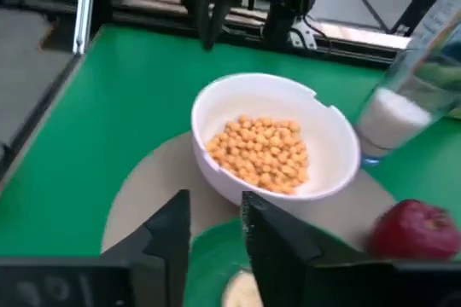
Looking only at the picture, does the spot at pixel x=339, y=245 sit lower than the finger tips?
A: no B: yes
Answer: B
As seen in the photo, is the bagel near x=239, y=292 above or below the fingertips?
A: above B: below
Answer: B
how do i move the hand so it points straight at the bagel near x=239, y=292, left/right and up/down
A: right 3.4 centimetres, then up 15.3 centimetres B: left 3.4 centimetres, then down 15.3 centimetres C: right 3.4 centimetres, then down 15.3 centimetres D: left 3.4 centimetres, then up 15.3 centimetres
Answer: C
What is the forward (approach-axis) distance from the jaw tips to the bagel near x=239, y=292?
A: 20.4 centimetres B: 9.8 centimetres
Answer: B
